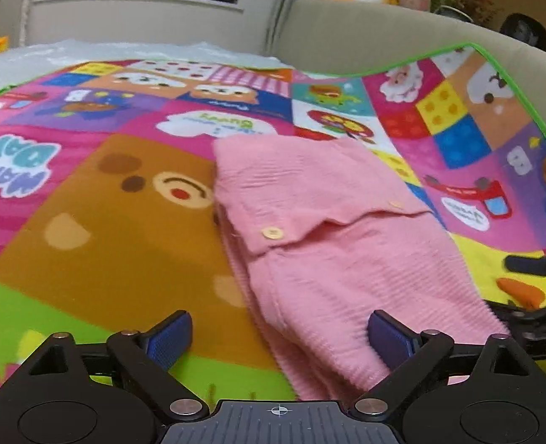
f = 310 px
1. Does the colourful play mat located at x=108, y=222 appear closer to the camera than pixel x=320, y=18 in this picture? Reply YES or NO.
YES
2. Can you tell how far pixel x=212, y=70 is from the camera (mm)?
approx. 683 millimeters
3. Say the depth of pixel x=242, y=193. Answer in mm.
approx. 203 millimeters
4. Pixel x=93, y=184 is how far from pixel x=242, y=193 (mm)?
approx. 121 millimeters
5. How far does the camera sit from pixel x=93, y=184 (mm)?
approx. 214 millimeters
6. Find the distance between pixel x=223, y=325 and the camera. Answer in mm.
approx. 156 millimeters
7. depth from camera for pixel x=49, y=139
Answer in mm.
approx. 258 millimeters
